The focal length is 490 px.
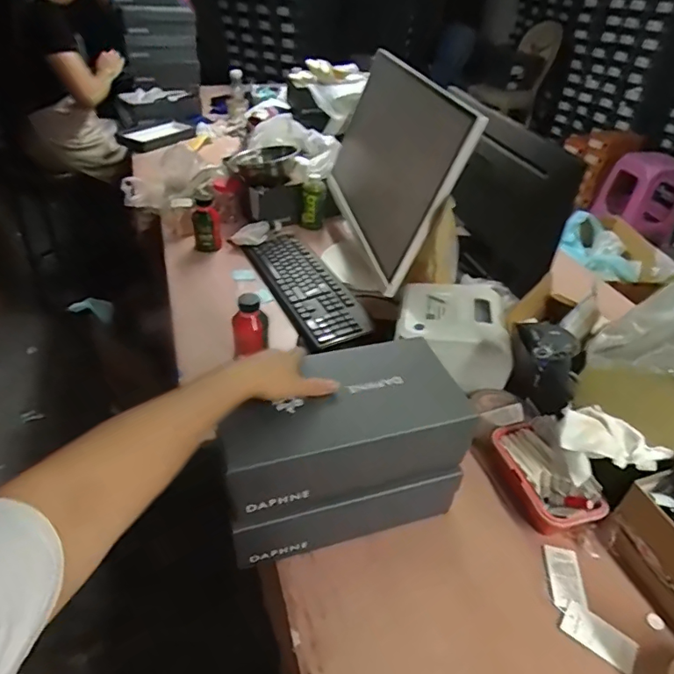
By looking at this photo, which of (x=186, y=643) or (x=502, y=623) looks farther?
(x=186, y=643)

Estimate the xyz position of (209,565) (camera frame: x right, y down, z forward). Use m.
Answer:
(-0.334, 0.598, 1.285)

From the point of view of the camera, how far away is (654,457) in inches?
25.29

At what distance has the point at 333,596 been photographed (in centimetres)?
59.9

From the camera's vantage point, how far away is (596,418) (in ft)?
2.16

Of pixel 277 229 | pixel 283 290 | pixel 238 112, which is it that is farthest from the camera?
pixel 238 112

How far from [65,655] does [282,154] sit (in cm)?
132.2

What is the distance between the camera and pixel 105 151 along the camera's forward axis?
1875mm

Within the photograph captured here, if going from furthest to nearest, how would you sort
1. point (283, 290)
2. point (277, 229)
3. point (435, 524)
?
point (277, 229) > point (283, 290) > point (435, 524)

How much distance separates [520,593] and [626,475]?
7.90 inches

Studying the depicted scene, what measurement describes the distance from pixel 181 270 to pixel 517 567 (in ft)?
3.23

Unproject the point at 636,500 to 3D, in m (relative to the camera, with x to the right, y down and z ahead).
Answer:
(0.382, 0.209, 0.626)

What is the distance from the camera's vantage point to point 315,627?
571 mm

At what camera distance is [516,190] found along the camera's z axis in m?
0.94

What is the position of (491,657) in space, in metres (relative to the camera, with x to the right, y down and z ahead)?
(0.175, 0.362, 0.555)

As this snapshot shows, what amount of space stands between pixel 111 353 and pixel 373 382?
4.619 feet

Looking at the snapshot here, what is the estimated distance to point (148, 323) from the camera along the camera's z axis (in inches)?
66.50

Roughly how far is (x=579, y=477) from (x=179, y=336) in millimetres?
916

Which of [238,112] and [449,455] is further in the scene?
[238,112]

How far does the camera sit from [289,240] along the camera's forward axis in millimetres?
1254

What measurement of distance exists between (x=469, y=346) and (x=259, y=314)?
14.51 inches

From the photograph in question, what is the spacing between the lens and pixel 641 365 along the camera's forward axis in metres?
0.71

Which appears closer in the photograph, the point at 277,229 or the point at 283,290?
the point at 283,290
